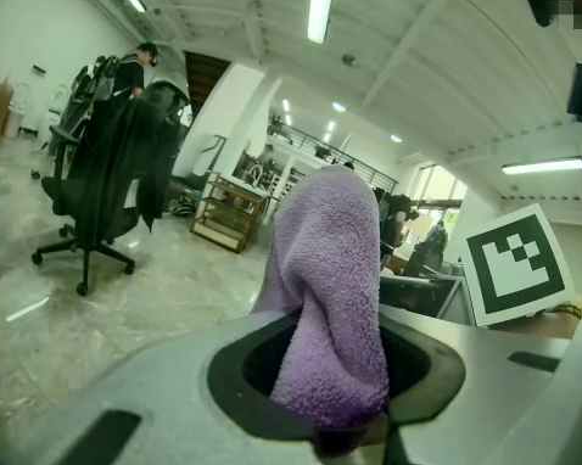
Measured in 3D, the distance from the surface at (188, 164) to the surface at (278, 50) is 7.9 feet.
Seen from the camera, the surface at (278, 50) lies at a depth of 7.0 feet.
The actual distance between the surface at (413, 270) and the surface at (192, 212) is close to 9.6 feet.
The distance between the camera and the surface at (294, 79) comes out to 7.8 feet.
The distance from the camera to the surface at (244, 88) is 9.8 feet.
